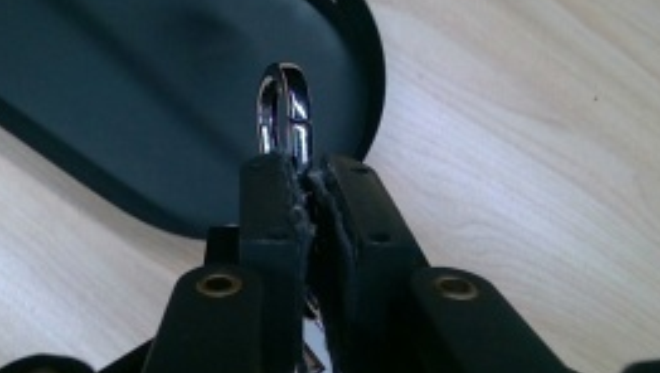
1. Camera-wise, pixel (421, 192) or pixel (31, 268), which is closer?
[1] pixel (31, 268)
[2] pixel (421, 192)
[1] pixel (31, 268)
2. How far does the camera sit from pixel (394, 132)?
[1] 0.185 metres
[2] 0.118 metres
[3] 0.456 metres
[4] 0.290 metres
[4] 0.290 metres
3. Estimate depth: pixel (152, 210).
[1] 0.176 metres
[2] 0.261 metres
[2] 0.261 metres
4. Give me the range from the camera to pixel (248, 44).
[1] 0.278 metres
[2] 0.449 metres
[1] 0.278 metres
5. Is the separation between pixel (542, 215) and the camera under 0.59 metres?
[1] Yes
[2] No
[1] Yes
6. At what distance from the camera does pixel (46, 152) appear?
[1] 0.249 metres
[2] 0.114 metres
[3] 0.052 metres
[1] 0.249 metres
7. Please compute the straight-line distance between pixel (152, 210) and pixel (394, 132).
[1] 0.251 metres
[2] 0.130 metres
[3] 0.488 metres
[2] 0.130 metres
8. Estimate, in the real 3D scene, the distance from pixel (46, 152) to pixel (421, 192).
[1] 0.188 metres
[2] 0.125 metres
[1] 0.188 metres
